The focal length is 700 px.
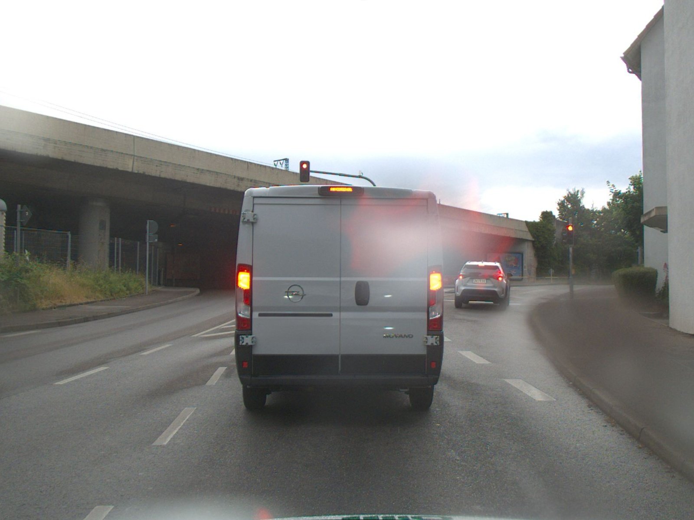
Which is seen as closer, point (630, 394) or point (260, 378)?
point (260, 378)

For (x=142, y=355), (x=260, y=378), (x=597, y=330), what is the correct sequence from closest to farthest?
(x=260, y=378) → (x=142, y=355) → (x=597, y=330)

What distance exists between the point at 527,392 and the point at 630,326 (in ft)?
25.3

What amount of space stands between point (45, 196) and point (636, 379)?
35.0m

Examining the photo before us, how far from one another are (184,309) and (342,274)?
1779 centimetres

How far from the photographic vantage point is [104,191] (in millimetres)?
36435

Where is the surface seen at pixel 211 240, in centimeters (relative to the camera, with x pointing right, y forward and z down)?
(-1265, 6551, -176)

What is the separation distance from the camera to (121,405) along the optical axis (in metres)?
7.65

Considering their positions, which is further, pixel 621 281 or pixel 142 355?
pixel 621 281

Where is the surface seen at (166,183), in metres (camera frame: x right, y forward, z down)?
(-9.79, 38.19, -3.99)

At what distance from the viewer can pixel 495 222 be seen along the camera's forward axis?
65.5m

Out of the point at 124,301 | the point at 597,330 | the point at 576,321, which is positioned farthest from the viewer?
the point at 124,301

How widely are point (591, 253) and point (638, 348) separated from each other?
69.3 m

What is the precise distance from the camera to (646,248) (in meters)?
26.2

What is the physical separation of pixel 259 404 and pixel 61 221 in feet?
160

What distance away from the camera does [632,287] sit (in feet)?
68.6

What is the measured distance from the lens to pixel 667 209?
53.7 ft

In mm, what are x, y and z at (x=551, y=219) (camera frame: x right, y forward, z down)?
(21817, 74188, -4052)

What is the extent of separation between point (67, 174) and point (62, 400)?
29.4 m

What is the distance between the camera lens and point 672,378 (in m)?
8.72

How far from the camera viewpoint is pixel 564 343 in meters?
12.5

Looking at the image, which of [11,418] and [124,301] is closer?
[11,418]

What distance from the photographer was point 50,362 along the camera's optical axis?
11279 mm
